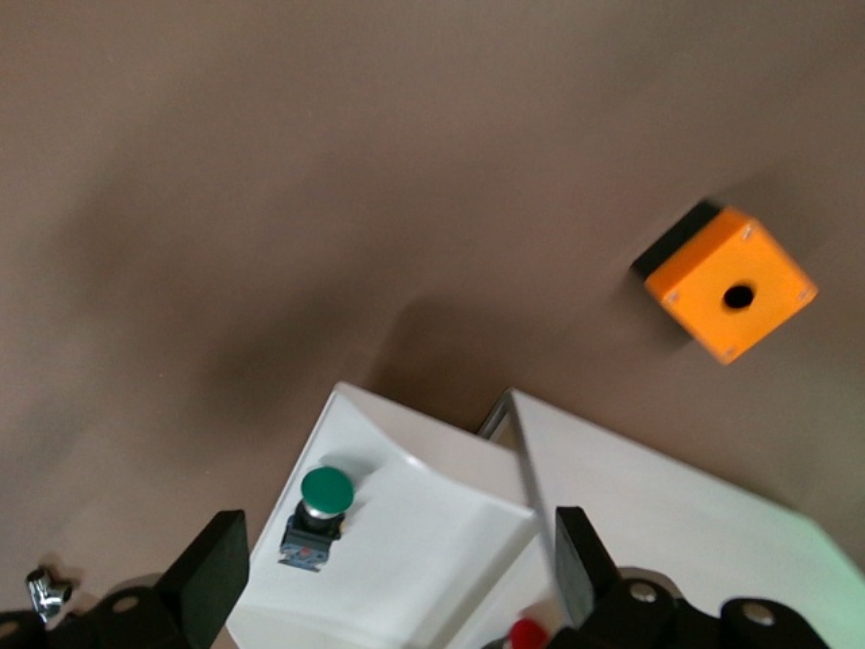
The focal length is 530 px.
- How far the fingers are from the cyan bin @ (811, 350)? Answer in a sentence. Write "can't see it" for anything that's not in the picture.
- can't see it
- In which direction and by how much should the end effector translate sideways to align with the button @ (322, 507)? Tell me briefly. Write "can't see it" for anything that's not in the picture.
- Best guess: 2.6 inches left.
